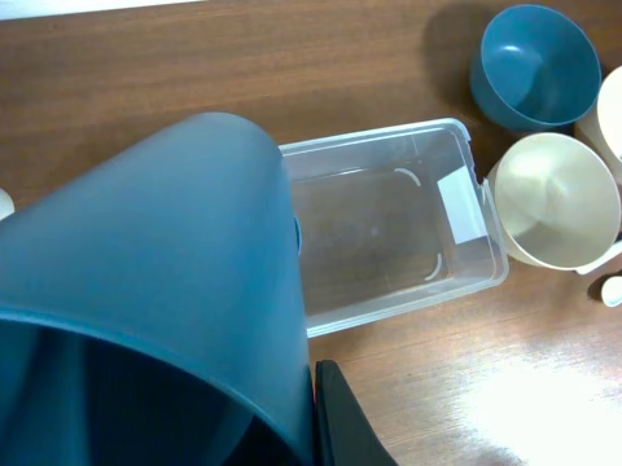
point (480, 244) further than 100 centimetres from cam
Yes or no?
no
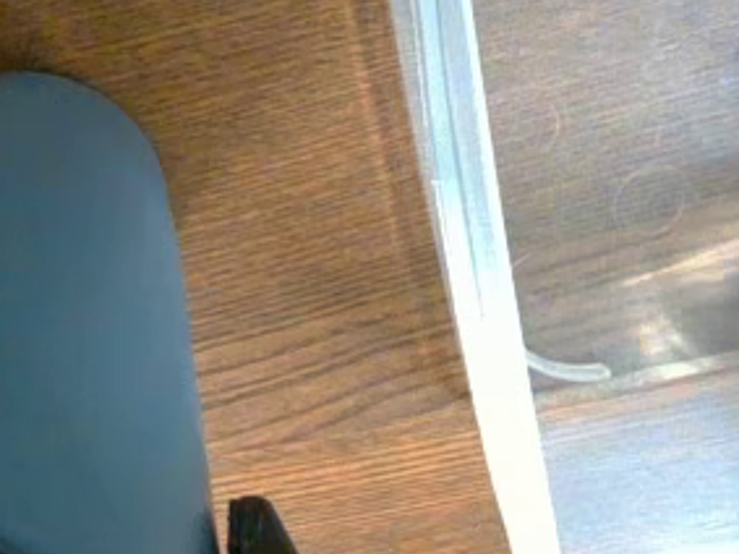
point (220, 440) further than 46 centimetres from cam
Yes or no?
no
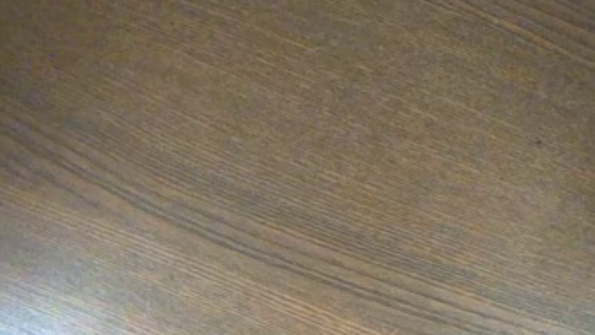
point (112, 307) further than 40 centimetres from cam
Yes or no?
no
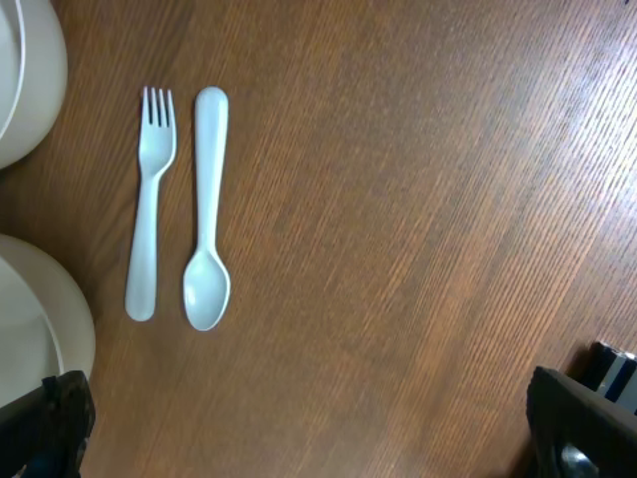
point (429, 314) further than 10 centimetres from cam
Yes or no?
yes
